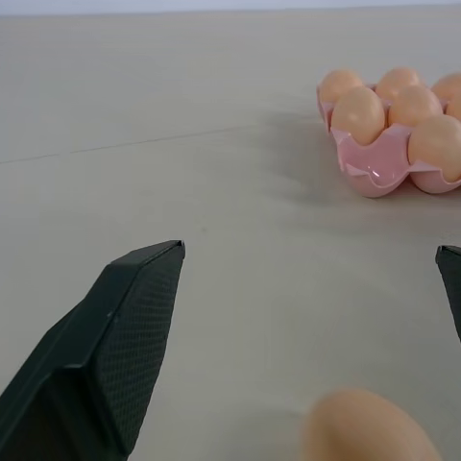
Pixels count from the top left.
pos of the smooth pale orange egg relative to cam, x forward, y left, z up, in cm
(26.6, -5.3, 8.3)
